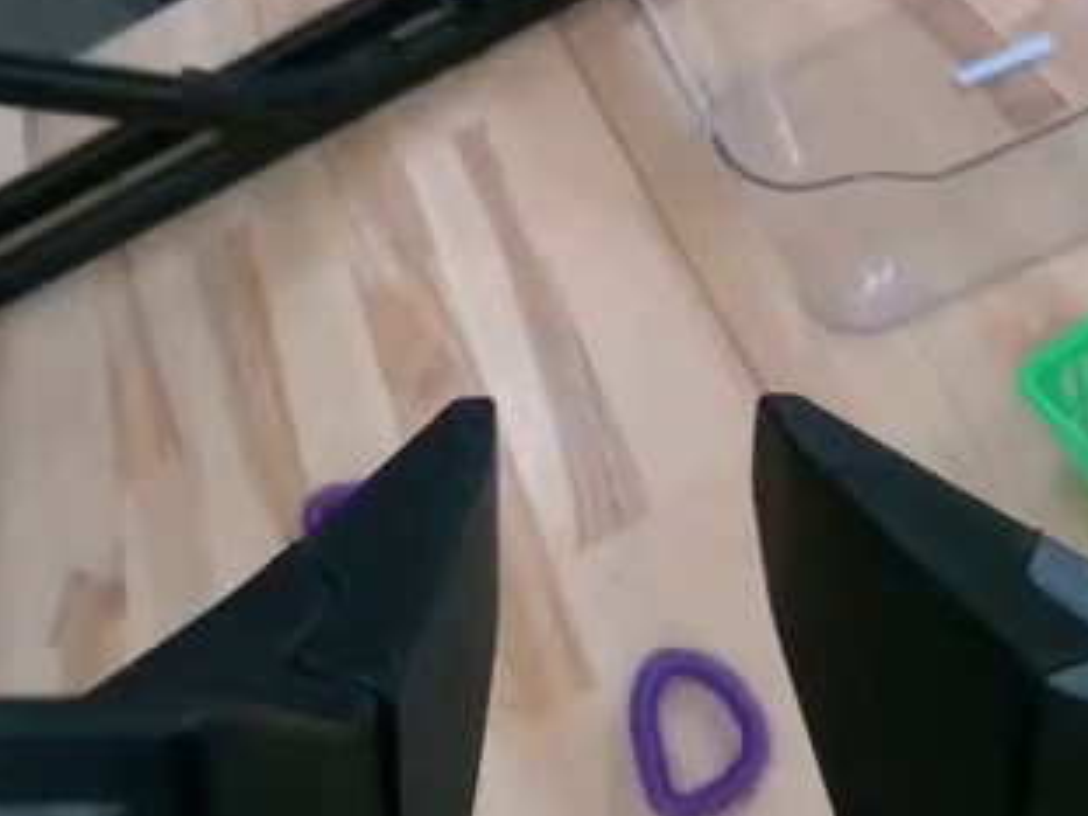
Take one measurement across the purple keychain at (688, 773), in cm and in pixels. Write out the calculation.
Physical size: about 3.9 cm
Opposite edges: (638, 773), (760, 773)
Size in the image = 760 - 638 = 122 px
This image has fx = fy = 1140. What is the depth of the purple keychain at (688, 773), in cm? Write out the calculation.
Distance = focal length * physical size / size in the image = 1140 * 3.9 / 122 = 36.4 cm
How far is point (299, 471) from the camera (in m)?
0.490
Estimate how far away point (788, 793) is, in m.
0.354
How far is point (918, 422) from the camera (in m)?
0.408
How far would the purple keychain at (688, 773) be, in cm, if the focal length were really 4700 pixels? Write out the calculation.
Distance = focal length * physical size / size in the image = 4700 * 3.9 / 122 = 150.2 cm
